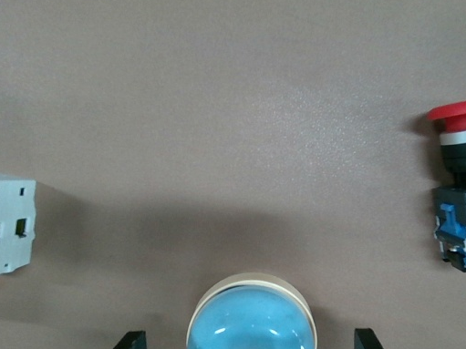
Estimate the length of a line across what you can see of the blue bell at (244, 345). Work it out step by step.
True span ≈ 5.6 cm
Opposite edges: (187, 345), (315, 345)
Span in the image = 315 − 187 = 128 px
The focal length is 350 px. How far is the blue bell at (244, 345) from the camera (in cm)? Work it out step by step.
Depth = focal length × true span / span in the image = 350 × 5.6 / 128 = 15.3 cm
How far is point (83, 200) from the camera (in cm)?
17.1
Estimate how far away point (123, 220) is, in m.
0.17
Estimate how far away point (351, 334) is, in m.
0.18
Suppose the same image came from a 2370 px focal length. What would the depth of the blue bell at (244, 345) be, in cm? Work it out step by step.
Depth = focal length × true span / span in the image = 2370 × 5.6 / 128 = 103.7 cm
